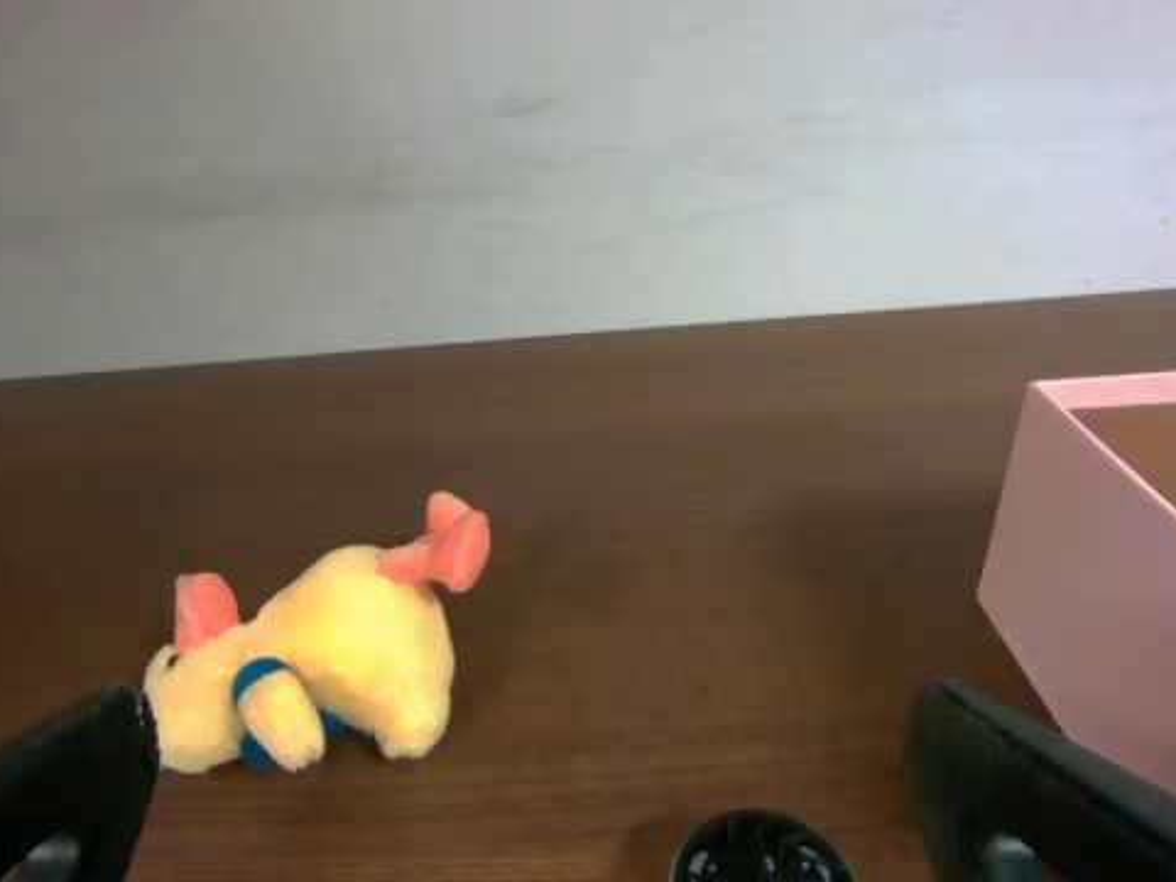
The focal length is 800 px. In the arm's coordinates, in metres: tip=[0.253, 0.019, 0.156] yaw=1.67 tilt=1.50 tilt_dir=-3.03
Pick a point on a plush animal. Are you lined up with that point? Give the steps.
Plush animal: pixel (339, 662)
Going straight down, the gripper lands: below the picture
Error right in the picture ≈ -0.082 m
Error up in the picture ≈ 0.140 m
Picture right, in the arm's axes = (cos(yaw), sin(yaw)) = (cos(1.67), sin(1.67)) = (-0.099, 0.995)
Picture up, in the arm's axes = (-sin(yaw), cos(yaw)) = (-0.995, -0.099)
Move = error right × picture right + error up × picture up = -0.082 × (-0.099, 0.995) + 0.140 × (-0.995, -0.099) = (-0.131, -0.095) m
Target = tip + move = (0.253, 0.019) + (-0.131, -0.095) = (0.122, -0.076) m
Length of the move = √((-0.131)² + (-0.095)²) = 0.162 m
Lined up (within 0.02 m)? 0.162 ≥ 0.02, so no
